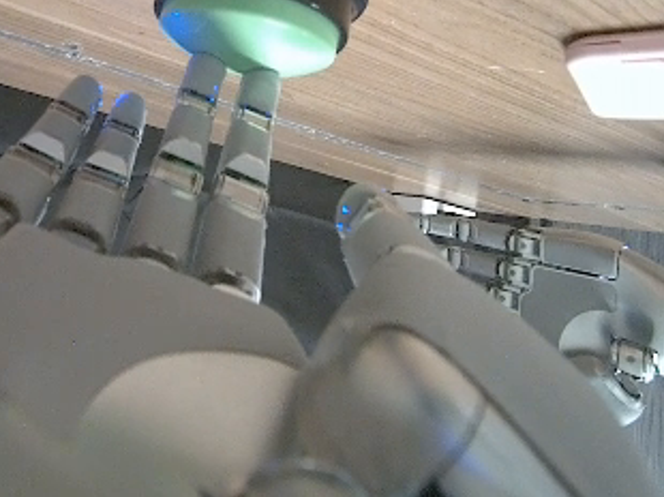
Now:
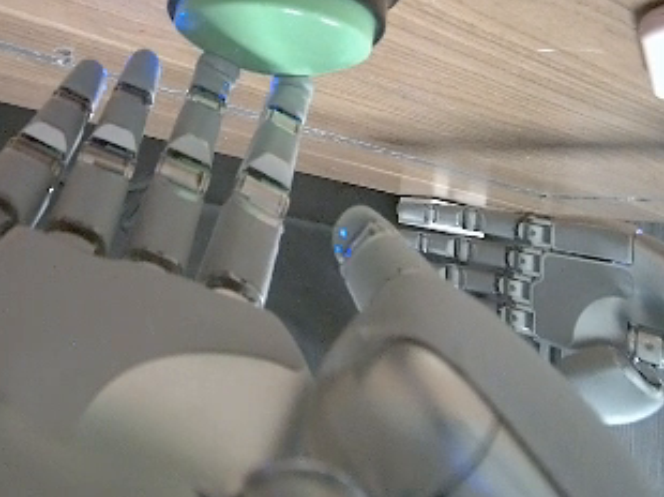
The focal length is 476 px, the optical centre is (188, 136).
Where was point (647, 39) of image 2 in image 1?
[570, 65]
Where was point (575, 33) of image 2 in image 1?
[517, 55]
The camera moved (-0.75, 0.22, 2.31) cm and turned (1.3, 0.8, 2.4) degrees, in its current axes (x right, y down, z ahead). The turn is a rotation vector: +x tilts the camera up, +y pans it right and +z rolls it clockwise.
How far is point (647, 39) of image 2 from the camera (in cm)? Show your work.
Same point in image 1: (570, 65)
Lens distortion: small, but non-square pixels can throw off triangulation
Depth by eye ~ 13.1 cm
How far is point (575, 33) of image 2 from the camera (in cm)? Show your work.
Same point in image 1: (517, 55)
Lens distortion: small, but non-square pixels can throw off triangulation
Depth by eye ~ 14.9 cm
